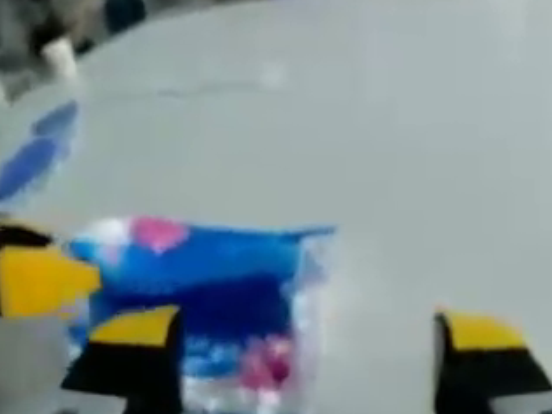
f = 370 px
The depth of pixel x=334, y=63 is 39.8 cm.
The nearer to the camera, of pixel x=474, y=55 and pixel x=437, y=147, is pixel x=437, y=147.
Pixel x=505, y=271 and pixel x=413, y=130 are 14.2 cm apart.
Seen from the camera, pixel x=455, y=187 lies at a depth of 20.6 cm.
